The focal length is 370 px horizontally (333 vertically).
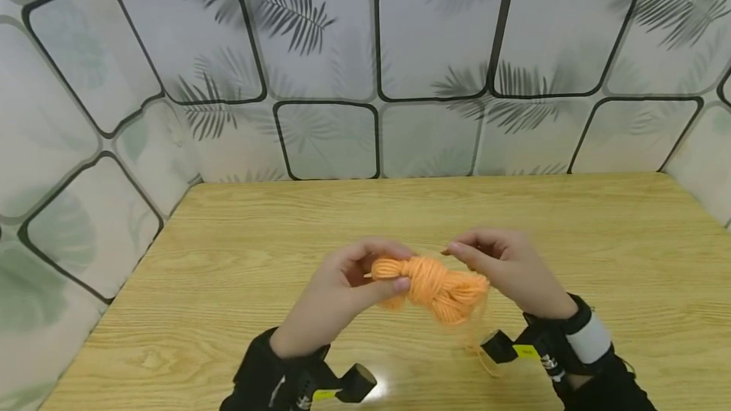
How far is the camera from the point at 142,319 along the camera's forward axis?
1.765ft

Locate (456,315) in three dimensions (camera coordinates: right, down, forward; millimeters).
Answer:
(74, 99, 295)

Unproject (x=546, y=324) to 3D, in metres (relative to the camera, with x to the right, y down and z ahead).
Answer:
(0.163, 0.119, 0.325)

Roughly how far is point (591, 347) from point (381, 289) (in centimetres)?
18.4

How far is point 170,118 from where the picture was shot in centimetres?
69.9

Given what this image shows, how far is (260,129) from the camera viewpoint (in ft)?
2.29

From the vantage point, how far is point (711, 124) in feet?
2.01

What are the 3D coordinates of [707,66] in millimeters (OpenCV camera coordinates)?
(566, -257, 577)

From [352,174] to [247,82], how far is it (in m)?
0.27

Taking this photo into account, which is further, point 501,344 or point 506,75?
point 506,75

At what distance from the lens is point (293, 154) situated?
2.417ft

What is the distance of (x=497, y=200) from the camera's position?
700 millimetres

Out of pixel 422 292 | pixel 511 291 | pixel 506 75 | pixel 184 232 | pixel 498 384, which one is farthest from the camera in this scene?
pixel 184 232

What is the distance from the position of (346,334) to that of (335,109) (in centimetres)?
42.0

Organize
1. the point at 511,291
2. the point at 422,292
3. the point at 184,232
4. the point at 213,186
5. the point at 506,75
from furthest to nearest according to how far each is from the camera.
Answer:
the point at 213,186, the point at 184,232, the point at 506,75, the point at 511,291, the point at 422,292

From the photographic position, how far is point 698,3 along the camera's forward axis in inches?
20.26

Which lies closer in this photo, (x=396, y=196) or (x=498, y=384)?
(x=498, y=384)

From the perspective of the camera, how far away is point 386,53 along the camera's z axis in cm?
58.3

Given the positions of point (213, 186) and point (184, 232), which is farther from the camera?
point (213, 186)

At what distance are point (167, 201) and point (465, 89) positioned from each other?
58.8 centimetres

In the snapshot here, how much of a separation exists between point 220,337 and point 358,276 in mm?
285

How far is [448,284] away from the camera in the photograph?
288mm

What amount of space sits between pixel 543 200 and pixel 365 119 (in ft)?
1.24
